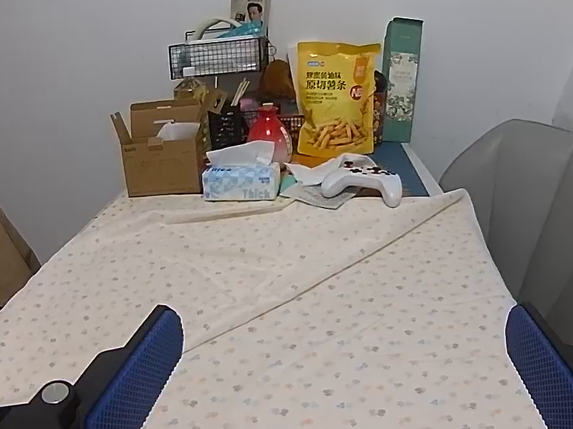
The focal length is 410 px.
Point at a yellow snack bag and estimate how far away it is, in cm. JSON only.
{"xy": [336, 74], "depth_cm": 94.1}
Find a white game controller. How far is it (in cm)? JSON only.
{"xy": [351, 174], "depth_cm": 77.3}
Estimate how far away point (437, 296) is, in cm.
50.4
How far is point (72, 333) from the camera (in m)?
0.392
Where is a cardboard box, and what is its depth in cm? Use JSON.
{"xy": [157, 166], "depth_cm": 74.2}
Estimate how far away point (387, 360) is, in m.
0.401
